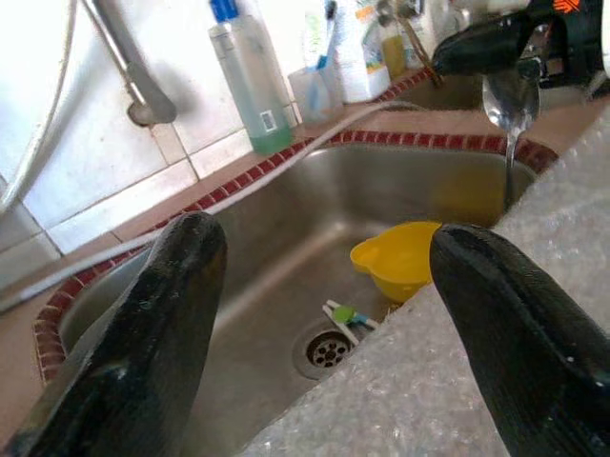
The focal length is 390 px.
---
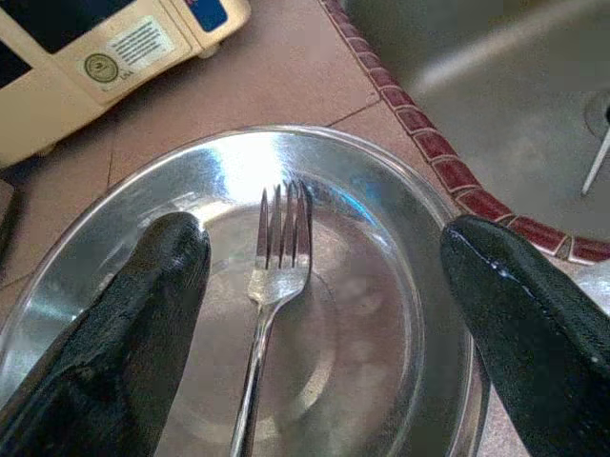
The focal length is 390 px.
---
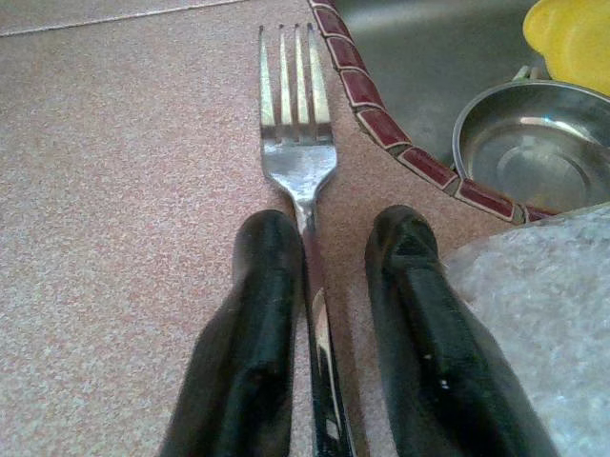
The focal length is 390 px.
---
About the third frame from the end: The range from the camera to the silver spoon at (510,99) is 268 mm.
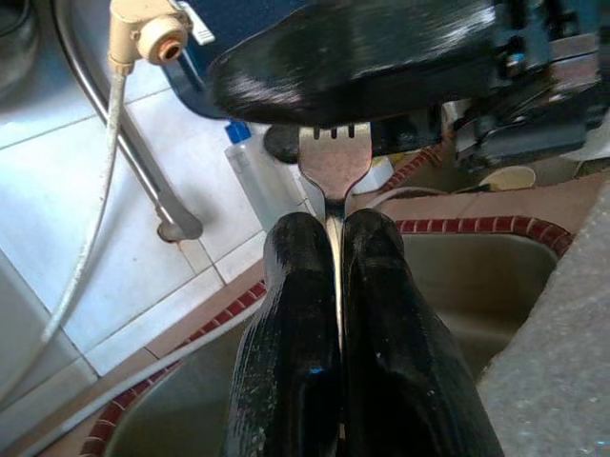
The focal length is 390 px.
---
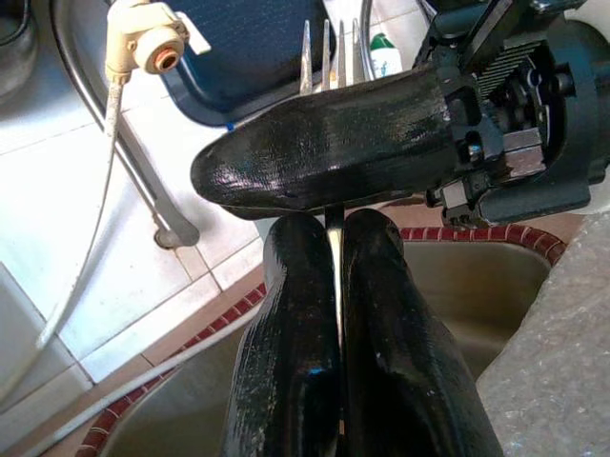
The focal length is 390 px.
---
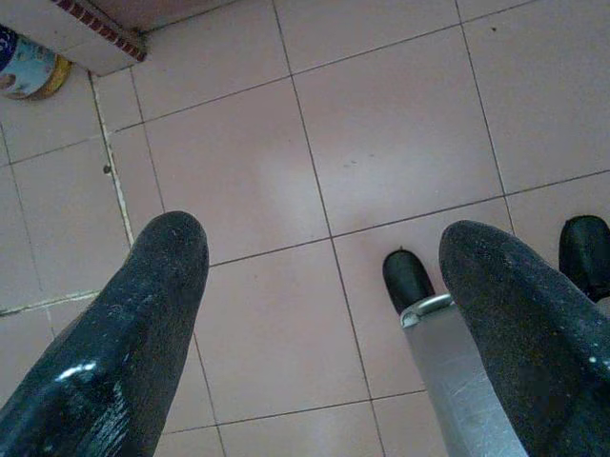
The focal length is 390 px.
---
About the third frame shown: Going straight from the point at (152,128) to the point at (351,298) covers 95 mm.
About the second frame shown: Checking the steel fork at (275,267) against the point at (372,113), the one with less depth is the steel fork at (275,267).
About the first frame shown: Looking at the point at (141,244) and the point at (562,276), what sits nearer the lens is the point at (562,276).
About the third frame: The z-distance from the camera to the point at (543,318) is 79 mm.
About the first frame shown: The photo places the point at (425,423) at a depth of 141 mm.
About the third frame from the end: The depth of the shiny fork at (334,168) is 113 mm.
